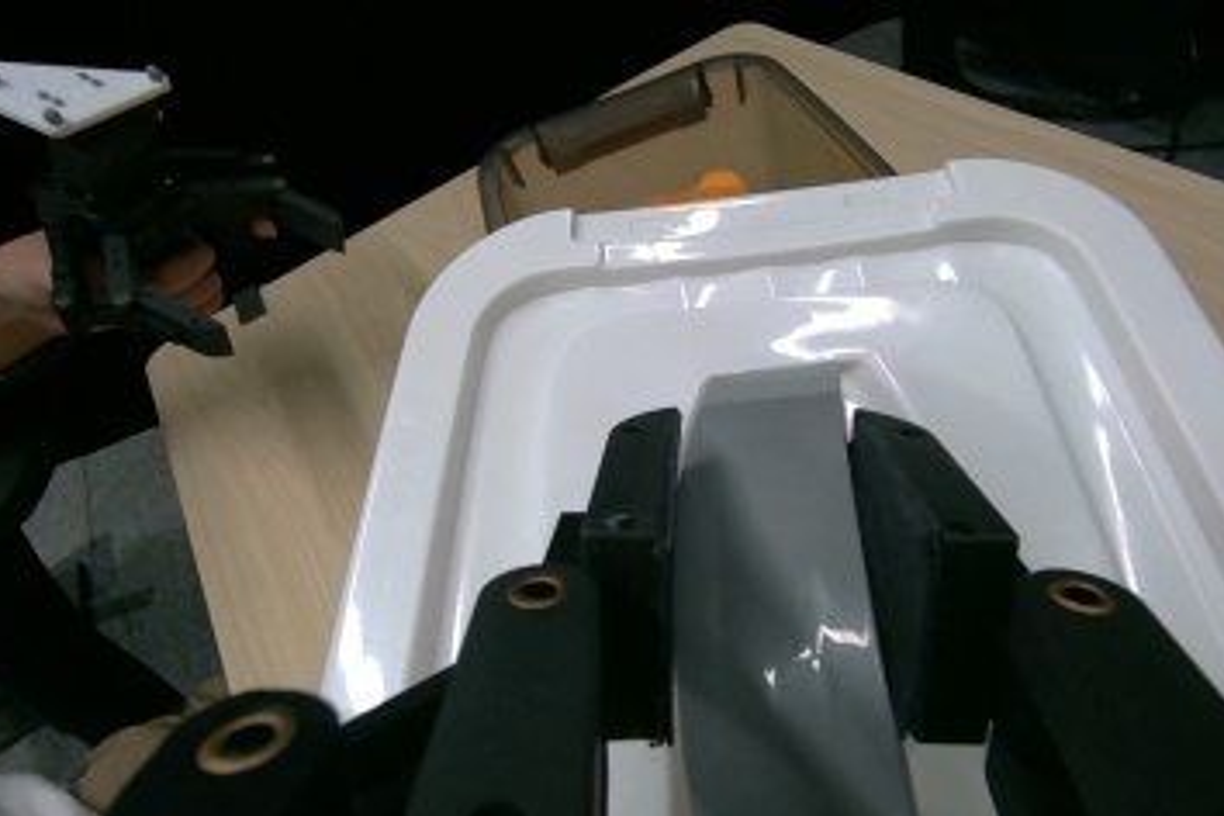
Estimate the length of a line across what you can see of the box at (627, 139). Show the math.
Real size: about 17.6 cm
Edges: (486, 159), (832, 112)
Apparent size = sqrt((832 - 486)^2 + (159 - 112)^2) = 349 px
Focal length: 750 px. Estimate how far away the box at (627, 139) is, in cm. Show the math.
Depth = focal length * real size / apparent size = 750 * 17.6 / 349 = 37.8 cm
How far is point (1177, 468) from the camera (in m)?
0.116
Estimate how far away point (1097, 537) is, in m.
0.116
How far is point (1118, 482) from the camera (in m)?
0.122
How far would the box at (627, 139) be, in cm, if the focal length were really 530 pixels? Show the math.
Depth = focal length * real size / apparent size = 530 * 17.6 / 349 = 26.7 cm
